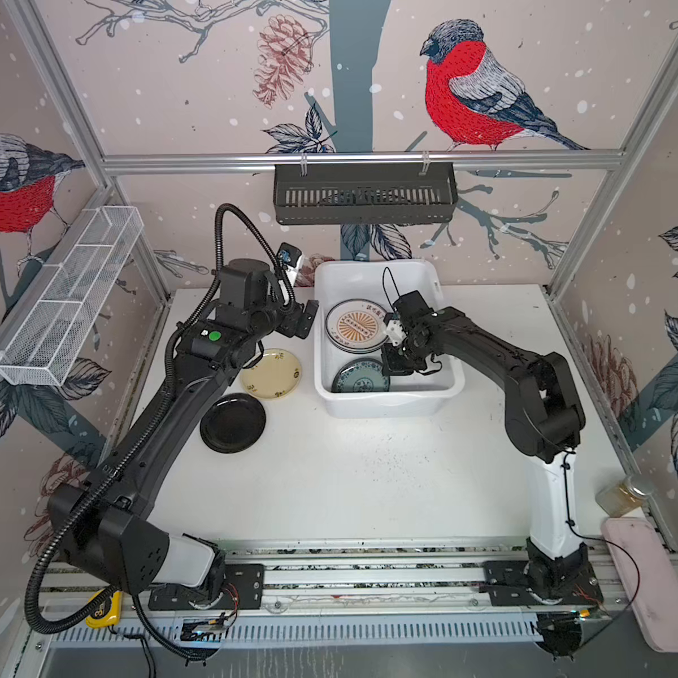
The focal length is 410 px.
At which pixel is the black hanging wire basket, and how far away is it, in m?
(328, 194), 1.080 m
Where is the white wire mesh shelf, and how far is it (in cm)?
(37, 354), 70.6 cm
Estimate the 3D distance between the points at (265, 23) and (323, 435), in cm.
85.0
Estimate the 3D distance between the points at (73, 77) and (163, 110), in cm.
16.8
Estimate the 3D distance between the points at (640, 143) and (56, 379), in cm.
123.3
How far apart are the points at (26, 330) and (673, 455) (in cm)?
123.9
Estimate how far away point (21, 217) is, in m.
0.745
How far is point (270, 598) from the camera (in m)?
0.741
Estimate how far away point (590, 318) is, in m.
1.103
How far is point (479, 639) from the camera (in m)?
0.707
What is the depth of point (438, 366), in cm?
83.7
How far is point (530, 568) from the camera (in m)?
0.676
